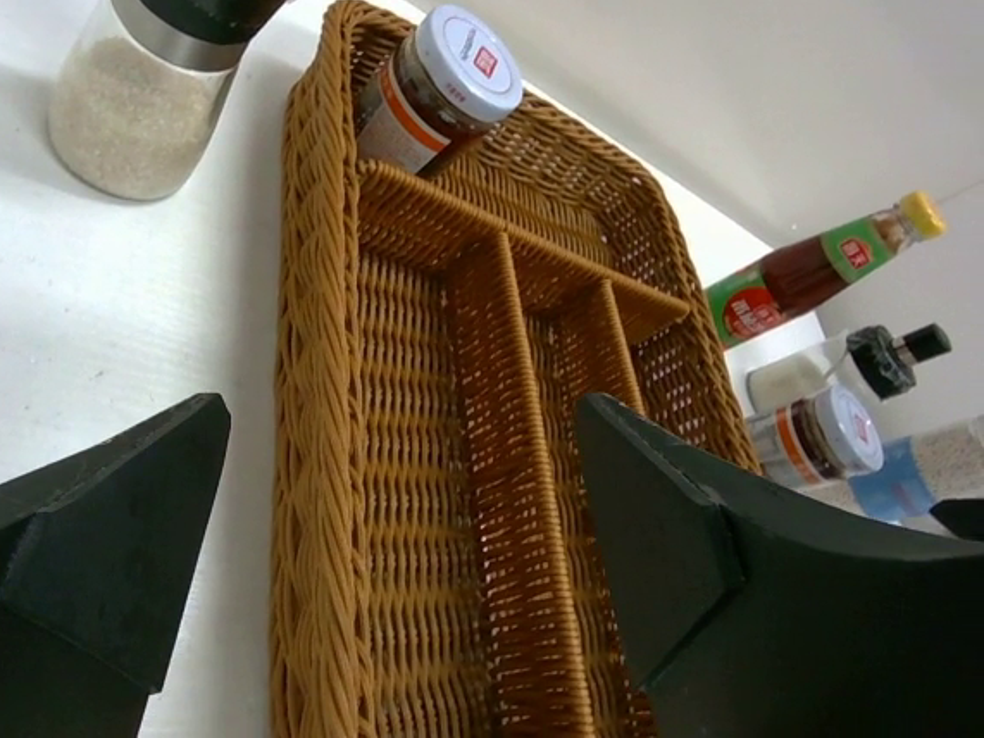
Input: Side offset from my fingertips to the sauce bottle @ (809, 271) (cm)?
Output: 28.3 cm to the right
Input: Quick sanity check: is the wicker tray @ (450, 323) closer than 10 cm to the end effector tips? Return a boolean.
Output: false
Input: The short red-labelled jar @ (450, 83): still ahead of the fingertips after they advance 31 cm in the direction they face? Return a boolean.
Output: false
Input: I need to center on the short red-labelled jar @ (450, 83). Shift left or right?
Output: right
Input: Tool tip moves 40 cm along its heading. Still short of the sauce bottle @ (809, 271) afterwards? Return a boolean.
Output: false
